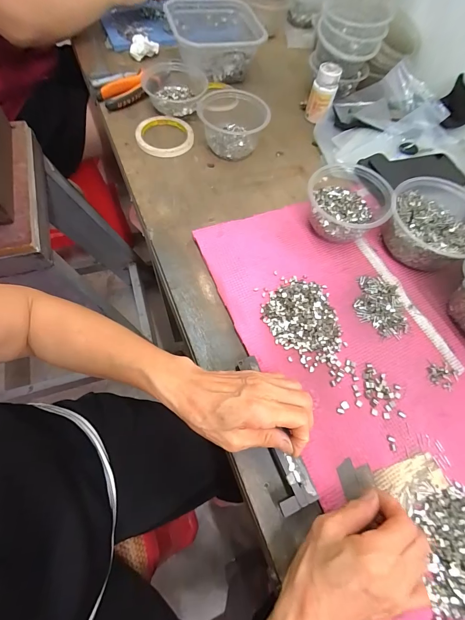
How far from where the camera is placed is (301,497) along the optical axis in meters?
0.28

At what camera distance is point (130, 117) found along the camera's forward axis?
0.54 m

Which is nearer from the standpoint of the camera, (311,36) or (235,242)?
(235,242)

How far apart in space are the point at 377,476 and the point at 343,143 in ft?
1.72

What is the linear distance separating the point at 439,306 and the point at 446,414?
14.5cm

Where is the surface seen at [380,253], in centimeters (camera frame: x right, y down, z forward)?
(22.1, -8.5, 44.3)

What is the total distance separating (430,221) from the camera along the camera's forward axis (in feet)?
1.38

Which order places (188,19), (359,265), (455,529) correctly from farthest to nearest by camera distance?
(188,19)
(359,265)
(455,529)

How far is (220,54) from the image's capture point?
557 mm

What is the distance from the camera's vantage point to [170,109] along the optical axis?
528 mm

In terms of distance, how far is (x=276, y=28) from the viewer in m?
0.67

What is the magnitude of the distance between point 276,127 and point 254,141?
0.220ft

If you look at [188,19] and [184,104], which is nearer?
[184,104]

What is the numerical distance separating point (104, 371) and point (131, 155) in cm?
38.3

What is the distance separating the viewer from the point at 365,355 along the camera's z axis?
1.198 ft

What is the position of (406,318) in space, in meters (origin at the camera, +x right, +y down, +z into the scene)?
(0.227, 0.011, 0.388)

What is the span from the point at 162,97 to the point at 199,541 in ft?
3.56

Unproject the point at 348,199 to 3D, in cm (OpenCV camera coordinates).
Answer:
(17.0, -16.2, 43.5)

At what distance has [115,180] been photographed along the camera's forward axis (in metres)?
1.12

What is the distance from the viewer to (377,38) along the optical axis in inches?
19.41

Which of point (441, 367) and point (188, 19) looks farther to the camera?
point (188, 19)

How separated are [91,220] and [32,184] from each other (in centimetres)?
26.9

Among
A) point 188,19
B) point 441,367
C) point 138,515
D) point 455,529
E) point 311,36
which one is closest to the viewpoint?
point 455,529
